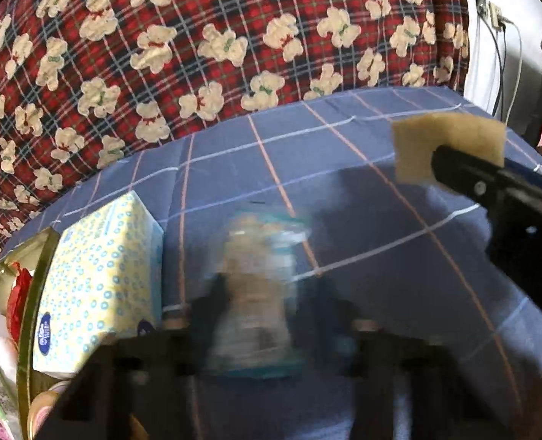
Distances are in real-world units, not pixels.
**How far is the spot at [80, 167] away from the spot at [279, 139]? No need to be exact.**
14 in

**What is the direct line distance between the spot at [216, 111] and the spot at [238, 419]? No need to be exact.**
15 in

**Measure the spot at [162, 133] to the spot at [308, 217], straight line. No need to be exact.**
12 in

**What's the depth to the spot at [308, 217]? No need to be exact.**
7 in

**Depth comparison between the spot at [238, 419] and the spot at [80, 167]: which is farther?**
The spot at [80, 167]

